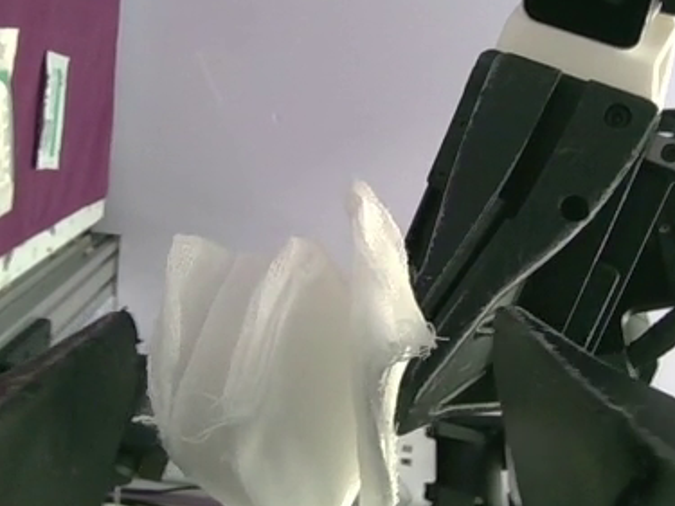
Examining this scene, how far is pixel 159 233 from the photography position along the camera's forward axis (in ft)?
2.609

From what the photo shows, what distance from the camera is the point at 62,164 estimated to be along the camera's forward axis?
610mm

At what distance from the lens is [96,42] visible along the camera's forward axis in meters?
0.642

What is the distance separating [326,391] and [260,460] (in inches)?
0.67

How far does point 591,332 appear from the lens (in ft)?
0.737

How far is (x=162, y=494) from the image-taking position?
2.821ft

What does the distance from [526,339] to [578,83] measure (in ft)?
0.389

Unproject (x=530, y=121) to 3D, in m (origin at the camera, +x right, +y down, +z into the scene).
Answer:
(0.058, -0.039, 0.207)

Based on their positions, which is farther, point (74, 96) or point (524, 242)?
point (74, 96)

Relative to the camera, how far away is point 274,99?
0.746 metres

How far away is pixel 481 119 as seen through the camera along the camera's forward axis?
211 millimetres

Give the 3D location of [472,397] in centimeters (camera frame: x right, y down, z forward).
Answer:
(3.7, 3.9, 19.4)

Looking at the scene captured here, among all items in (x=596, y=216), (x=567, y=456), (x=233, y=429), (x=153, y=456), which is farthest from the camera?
(x=153, y=456)

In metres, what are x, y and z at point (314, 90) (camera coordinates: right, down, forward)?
(-0.025, -0.174, 0.742)

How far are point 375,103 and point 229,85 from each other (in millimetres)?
157

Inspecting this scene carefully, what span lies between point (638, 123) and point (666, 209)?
8.6 centimetres

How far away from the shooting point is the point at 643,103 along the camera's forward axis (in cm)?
20.0

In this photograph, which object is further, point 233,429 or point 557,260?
point 557,260

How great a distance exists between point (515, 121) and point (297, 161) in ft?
1.868

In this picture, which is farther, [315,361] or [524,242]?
[524,242]

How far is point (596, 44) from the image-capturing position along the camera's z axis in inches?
8.92

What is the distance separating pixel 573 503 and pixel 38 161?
1.776ft

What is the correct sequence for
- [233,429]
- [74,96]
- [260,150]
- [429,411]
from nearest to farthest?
[233,429], [429,411], [74,96], [260,150]
